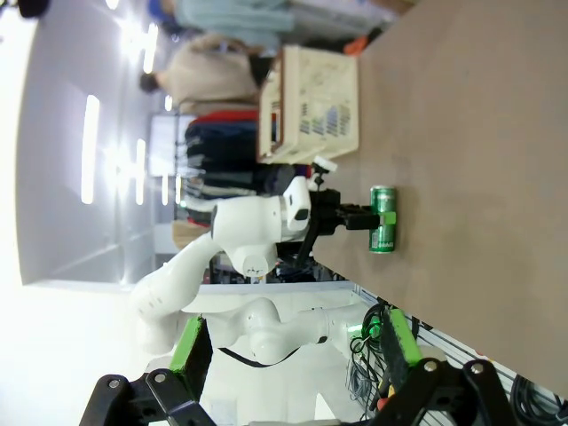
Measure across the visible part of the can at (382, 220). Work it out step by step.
Physical size ≈ 13.2 cm
Edge pixels: (382, 185), (382, 253)
Apparent size = 253 − 185 = 68 px
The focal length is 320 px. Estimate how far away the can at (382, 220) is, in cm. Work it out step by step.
Depth = focal length × physical size ÷ apparent size = 320 × 13.2 ÷ 68 = 62.1 cm
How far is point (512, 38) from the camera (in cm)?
30.2
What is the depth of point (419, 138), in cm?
53.7
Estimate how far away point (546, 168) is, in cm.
28.5
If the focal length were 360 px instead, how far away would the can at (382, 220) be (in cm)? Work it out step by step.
Depth = focal length × physical size ÷ apparent size = 360 × 13.2 ÷ 68 = 69.9 cm
